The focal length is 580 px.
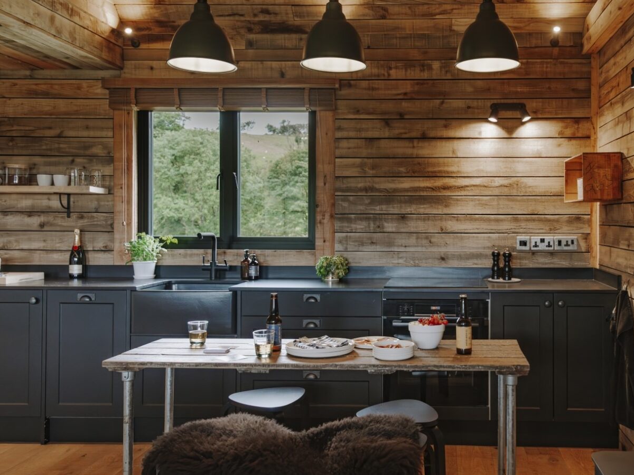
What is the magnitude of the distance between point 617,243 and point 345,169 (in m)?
1.84

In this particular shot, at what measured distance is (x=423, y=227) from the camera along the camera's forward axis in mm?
4124

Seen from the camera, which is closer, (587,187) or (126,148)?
(587,187)

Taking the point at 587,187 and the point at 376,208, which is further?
the point at 376,208

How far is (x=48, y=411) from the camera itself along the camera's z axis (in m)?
3.65

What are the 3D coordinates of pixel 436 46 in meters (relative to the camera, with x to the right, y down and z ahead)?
(0.85, -1.37, 4.12)

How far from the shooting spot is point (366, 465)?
1.28 m

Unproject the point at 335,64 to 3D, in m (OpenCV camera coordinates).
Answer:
(0.08, -0.77, 2.59)

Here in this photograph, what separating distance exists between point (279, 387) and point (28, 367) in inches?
66.4

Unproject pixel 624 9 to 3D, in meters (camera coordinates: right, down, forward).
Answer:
(1.68, -1.25, 3.11)

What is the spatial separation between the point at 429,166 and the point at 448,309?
1.11 m

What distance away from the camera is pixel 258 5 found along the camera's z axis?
13.7 feet

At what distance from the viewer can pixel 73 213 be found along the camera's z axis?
431cm

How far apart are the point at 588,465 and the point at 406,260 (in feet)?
5.58

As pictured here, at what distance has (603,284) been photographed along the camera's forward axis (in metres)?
3.64

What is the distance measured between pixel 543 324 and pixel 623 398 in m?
0.58

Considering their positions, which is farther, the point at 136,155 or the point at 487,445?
the point at 136,155

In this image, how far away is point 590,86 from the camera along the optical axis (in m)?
3.97

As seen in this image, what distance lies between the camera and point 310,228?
4329 mm

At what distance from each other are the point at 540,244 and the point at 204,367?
2720 mm

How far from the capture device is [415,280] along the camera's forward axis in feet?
13.1
